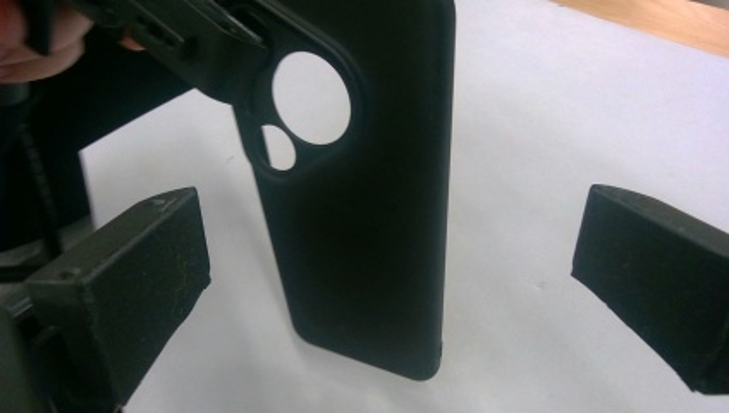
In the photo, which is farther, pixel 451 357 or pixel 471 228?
pixel 471 228

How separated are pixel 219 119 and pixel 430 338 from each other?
32.9 centimetres

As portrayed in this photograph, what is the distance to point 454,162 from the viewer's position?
0.941ft

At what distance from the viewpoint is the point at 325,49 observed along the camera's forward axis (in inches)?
4.17

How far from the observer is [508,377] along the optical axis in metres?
0.191

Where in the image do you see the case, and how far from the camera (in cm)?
(370, 172), 12.8 cm

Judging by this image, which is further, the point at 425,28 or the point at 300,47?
the point at 300,47

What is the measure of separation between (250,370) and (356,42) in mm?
201

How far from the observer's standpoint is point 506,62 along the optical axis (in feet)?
1.135

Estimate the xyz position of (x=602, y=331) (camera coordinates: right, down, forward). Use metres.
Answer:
(0.125, 0.065, 0.194)

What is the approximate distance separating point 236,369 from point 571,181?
250mm

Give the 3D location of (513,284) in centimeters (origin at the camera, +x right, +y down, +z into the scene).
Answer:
(8.9, 4.6, 22.0)

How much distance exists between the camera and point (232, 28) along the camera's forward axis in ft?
0.373

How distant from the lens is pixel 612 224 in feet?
0.253

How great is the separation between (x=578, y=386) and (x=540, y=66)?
267 millimetres

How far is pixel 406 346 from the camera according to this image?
0.575 feet

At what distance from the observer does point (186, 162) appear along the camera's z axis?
36.3cm

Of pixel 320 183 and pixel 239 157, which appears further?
pixel 239 157
